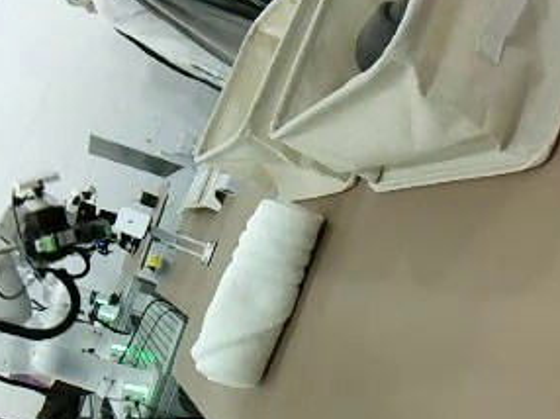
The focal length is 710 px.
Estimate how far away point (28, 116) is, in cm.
427.5
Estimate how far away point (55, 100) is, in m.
4.329
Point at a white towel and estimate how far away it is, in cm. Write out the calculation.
Location: (259, 286)
Endpoints: (217, 383), (296, 206)
Apparent span = sqrt((296 - 217)^2 + (383 - 206)^2) = 194 px
Real span ≈ 21.0 cm
Depth = focal length * real span / apparent span = 710 * 21.0 / 194 = 76.9 cm
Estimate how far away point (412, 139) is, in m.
0.472
